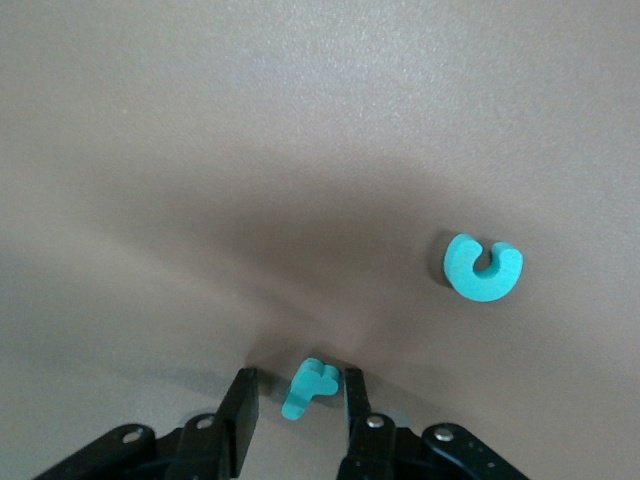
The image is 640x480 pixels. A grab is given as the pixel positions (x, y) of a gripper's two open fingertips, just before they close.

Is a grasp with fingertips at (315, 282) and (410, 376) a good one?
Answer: No

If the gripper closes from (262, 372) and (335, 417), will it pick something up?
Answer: Yes

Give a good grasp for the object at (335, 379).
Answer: [[263, 368], [359, 402]]

